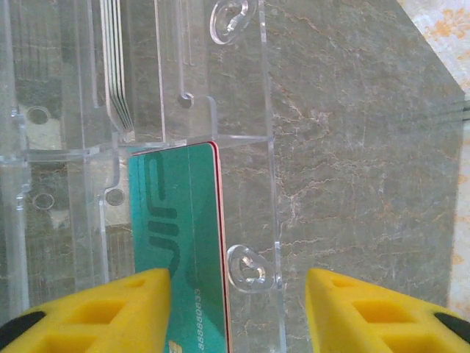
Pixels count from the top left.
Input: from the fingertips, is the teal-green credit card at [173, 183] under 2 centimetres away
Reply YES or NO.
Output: NO.
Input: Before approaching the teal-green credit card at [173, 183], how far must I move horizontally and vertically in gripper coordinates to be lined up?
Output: 2.1 centimetres left / 2.9 centimetres up.
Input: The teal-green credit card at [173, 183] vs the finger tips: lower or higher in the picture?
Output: Higher.
